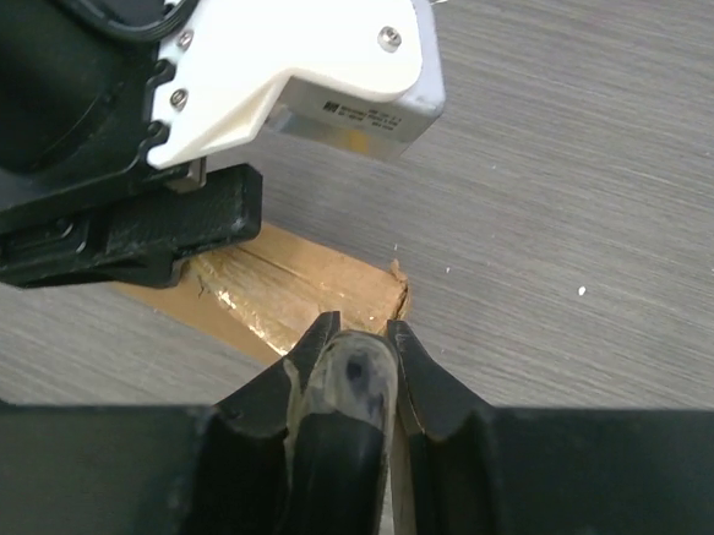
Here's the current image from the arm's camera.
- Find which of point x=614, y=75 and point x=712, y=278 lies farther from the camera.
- Point x=614, y=75 is deeper.
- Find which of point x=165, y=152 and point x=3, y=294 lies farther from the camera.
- Point x=3, y=294 is deeper.
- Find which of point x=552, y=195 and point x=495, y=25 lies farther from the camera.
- Point x=495, y=25 is deeper.
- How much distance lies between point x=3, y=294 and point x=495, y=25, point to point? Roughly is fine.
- Around 383 mm, point to point.
